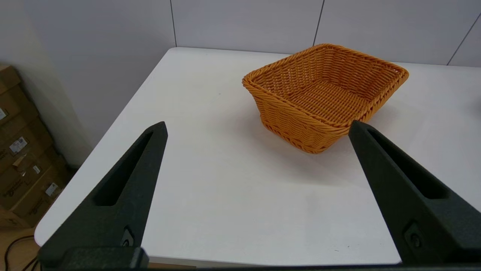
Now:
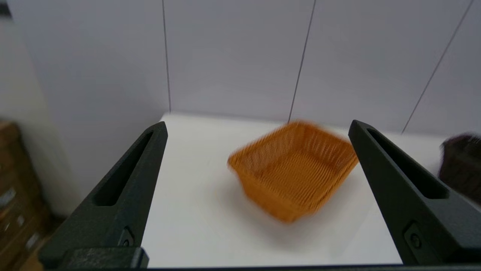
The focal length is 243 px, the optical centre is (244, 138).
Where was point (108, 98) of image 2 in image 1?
[105, 30]
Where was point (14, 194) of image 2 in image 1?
[25, 143]
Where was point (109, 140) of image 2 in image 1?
[113, 82]
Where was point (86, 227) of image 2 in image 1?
on the gripper
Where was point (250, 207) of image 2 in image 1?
[270, 137]
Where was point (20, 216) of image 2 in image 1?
[35, 166]
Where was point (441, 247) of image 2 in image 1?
on the gripper
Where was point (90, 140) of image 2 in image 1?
[92, 82]
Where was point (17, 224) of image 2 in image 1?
[33, 172]
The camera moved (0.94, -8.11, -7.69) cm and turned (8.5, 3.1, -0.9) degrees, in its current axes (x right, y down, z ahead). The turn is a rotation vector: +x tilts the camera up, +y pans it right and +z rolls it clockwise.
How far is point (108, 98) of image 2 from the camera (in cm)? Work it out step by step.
Match in image 1: (105, 30)
Lens distortion: small
Without the rotation = (105, 30) rotated by (-8.5, -3.1, 0.9) degrees = (97, 66)
Shift in y = 66 - 98 = -32 px
Pixels from centre = 66 - 138 = -72 px
Depth = (focal length * move down - pixels from centre * move ahead) / shift = (243 * (-8.11) - (-72) * (-7.69)) / (-32) = (-1970.73 - 553.68) / (-32) = -2524.41 / (-32) = 78.9 cm
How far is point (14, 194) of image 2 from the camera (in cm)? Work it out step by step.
Match in image 1: (25, 143)
Lens distortion: small
Without the rotation = (25, 143) rotated by (-8.5, -3.1, 0.9) degrees = (-4, 177)
Shift in x = -4 - 14 = -18 px
Pixels from centre = -4 - 244 = -248 px
Depth = (focal length * move right - pixels from centre * move ahead) / shift = (243 * 0.94 - (-248) * (-7.69)) / (-18) = (228.42 - 1907.12) / (-18) = -1678.7 / (-18) = 93.3 cm
